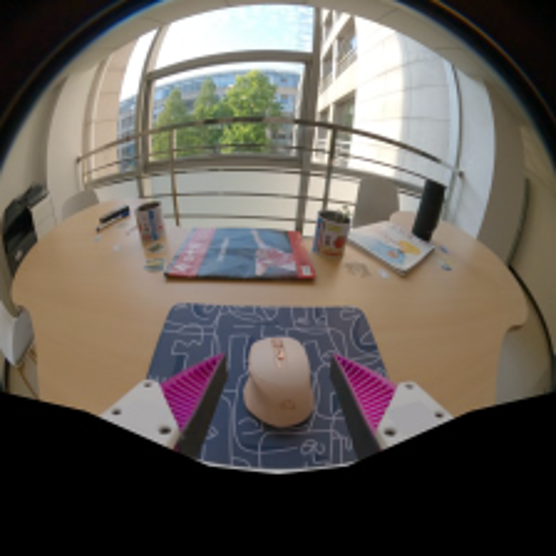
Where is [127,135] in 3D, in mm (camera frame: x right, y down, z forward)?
(-1465, -1382, 1337)

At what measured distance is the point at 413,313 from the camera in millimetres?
337

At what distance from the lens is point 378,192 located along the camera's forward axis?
1.242 metres

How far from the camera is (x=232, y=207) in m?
1.817

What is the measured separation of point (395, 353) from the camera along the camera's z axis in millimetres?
269

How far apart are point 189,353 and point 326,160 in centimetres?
174.5

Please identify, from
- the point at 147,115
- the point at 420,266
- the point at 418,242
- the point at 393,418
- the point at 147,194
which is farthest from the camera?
the point at 147,194

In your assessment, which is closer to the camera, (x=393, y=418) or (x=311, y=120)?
(x=393, y=418)

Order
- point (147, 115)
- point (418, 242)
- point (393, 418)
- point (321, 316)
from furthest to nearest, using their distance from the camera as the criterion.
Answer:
point (147, 115), point (418, 242), point (321, 316), point (393, 418)

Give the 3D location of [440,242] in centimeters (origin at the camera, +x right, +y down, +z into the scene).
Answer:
(61.4, -13.4, 64.3)

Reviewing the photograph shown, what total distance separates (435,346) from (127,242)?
72.8cm

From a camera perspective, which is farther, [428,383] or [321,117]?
[321,117]

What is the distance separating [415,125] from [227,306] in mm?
3180

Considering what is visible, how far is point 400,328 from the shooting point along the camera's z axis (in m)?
0.308

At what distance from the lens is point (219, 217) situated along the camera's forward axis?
184.3cm

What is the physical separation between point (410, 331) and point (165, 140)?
2170 mm

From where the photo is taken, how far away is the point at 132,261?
1.340ft

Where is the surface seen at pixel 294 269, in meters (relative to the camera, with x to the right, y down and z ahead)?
(0.030, -0.015, 0.410)

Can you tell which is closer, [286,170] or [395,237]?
[395,237]

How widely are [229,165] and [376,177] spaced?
1165 millimetres

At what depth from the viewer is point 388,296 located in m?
0.373

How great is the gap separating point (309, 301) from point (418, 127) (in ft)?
9.965

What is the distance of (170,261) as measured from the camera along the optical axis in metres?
0.413
